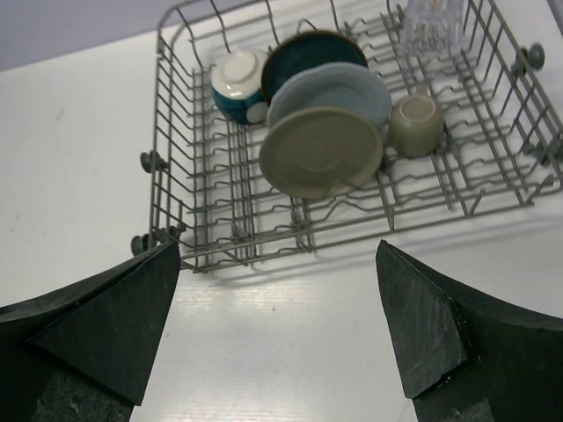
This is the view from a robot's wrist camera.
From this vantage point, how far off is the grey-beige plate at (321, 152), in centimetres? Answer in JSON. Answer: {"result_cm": 40.2}
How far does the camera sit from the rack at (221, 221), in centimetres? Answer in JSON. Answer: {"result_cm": 48.3}
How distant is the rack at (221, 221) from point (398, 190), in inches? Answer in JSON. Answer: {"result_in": 9.4}
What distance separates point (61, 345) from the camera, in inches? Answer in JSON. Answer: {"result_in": 2.9}
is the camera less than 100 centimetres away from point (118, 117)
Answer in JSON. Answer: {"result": true}
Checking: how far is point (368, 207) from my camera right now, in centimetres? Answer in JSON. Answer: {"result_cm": 43.5}
